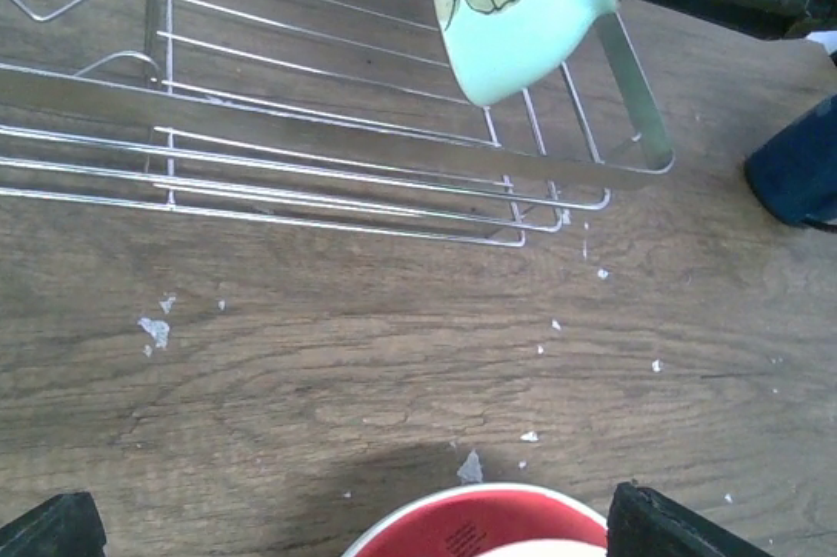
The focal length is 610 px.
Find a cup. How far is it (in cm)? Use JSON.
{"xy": [517, 0], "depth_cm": 23.5}
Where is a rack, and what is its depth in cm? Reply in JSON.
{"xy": [257, 77], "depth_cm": 34.9}
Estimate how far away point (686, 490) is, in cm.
34.5
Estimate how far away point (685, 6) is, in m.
0.26
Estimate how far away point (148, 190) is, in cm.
29.2
